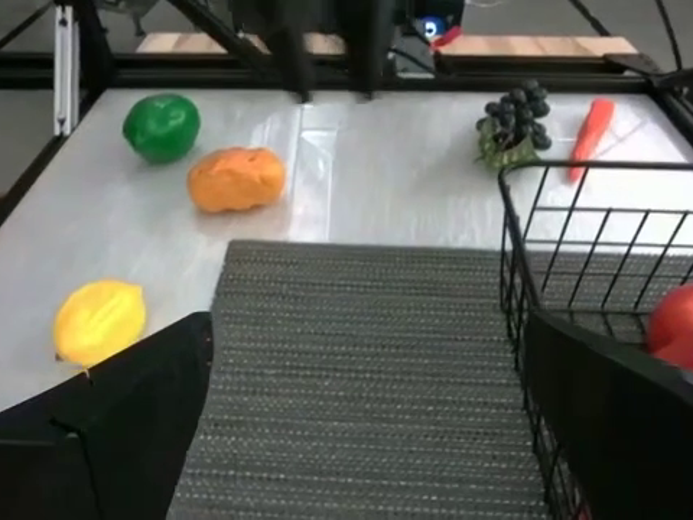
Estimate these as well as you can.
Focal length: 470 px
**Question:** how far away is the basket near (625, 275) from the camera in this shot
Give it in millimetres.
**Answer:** 367 millimetres

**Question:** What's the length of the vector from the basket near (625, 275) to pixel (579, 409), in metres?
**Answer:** 0.331 metres

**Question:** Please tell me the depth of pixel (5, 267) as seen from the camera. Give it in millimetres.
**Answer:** 401 millimetres

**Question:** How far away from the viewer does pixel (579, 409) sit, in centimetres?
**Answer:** 8.6 centimetres

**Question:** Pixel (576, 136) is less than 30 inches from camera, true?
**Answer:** Yes

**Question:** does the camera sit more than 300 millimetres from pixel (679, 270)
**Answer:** Yes

